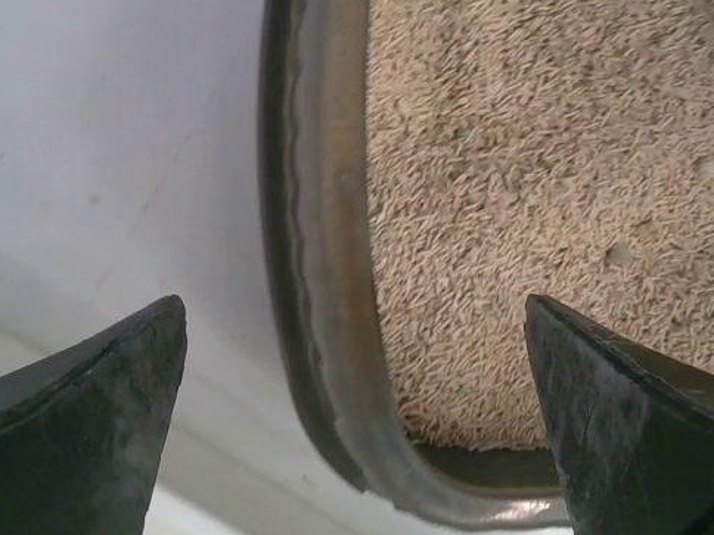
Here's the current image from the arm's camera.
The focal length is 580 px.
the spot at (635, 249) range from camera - 25.3 cm.
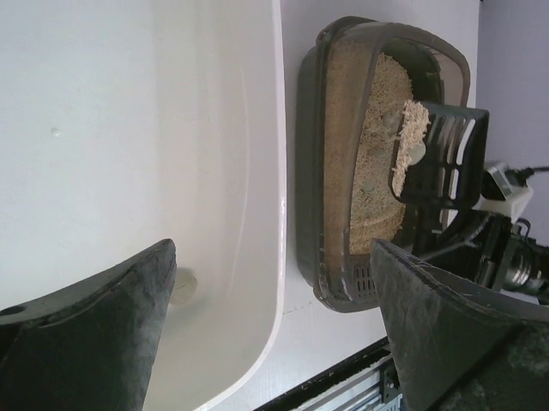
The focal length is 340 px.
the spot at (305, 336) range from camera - 45.8 cm.
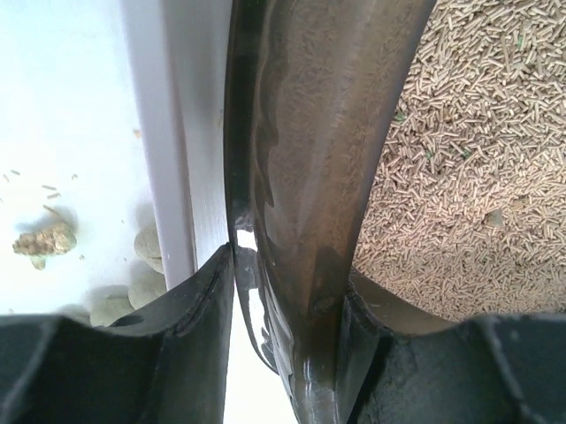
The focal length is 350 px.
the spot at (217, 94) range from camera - 16.8 cm.
